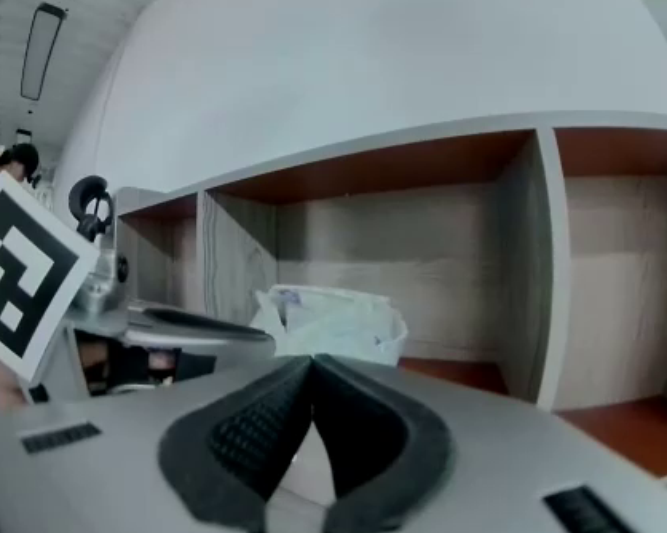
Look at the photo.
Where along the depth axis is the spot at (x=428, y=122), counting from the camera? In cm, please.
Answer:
25.0 cm.
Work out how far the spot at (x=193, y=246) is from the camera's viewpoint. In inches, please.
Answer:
17.4 in.
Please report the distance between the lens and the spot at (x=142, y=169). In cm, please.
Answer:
55.3 cm.
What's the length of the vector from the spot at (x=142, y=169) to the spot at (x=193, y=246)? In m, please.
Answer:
0.387 m.
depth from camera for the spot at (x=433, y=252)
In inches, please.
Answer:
10.5 in.
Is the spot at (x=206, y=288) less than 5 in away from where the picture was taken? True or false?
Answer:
False.
